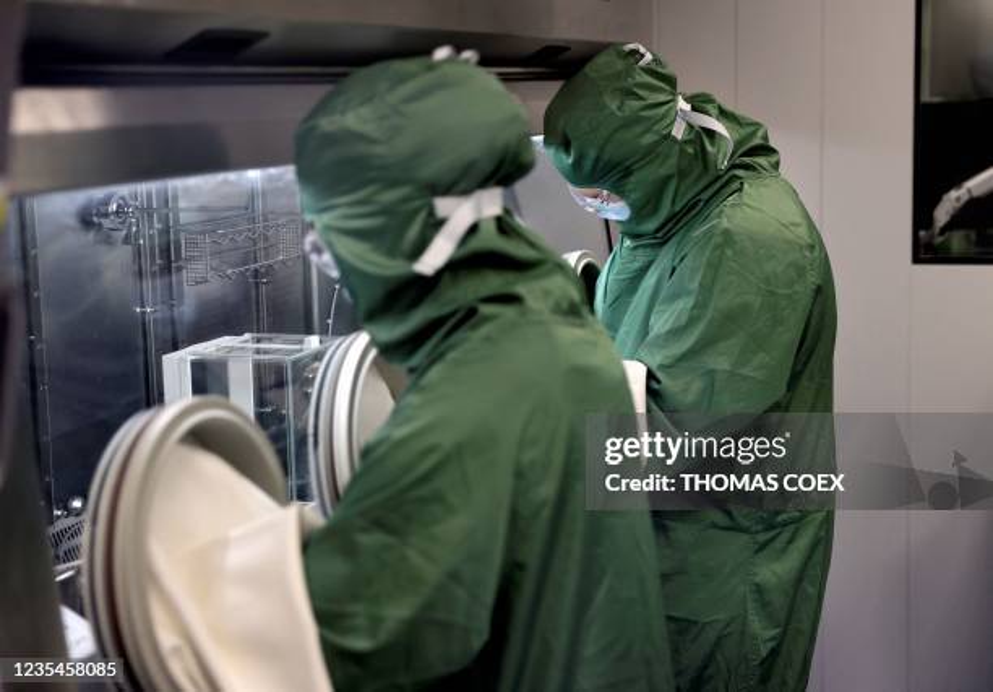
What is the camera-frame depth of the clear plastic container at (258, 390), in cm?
160.3
